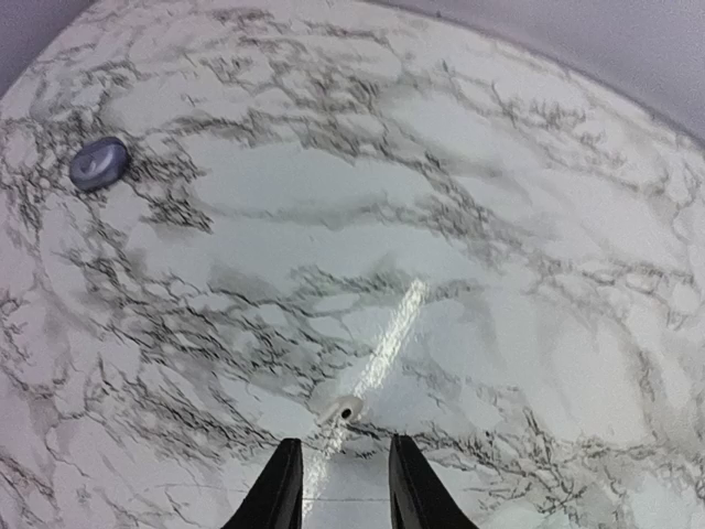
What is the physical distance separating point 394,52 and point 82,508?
48.9cm

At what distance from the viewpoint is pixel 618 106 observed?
29.6 centimetres

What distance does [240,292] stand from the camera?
25.6 centimetres

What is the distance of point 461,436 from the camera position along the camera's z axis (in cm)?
21.0

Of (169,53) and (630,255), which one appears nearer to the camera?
(630,255)

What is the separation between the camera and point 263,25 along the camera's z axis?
0.368 metres

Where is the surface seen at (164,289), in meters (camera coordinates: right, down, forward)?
(-0.133, 0.020, 0.261)

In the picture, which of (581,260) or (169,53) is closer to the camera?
(581,260)

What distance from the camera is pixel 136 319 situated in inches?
10.03

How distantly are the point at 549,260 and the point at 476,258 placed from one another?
56 mm

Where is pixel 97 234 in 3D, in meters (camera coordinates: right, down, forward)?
(-0.216, -0.024, 0.286)

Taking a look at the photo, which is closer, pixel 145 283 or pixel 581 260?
pixel 581 260

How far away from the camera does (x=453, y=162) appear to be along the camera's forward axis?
28.1 centimetres

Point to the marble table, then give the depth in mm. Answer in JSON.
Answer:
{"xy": [496, 220], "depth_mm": 260}

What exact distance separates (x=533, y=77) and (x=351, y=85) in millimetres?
181

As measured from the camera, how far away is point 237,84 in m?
0.333

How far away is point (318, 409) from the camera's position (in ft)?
0.736

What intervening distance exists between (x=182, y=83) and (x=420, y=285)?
314 mm
